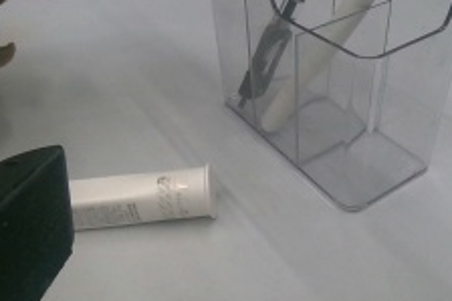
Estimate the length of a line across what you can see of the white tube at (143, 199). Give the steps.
Actual span ≈ 2.4 cm
Endpoints: (141, 174), (146, 223)
Span in the image = √((146 − 141)² + (223 − 174)²) = 49 px
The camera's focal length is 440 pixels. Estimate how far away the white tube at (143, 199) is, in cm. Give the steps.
Distance from the camera = focal length × actual span ÷ span in the image = 440 × 2.4 ÷ 49 = 21.6 cm
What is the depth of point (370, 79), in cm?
16.8
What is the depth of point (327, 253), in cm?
19.8
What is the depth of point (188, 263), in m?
0.200
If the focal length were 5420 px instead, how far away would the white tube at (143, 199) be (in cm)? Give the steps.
Distance from the camera = focal length × actual span ÷ span in the image = 5420 × 2.4 ÷ 49 = 265.5 cm
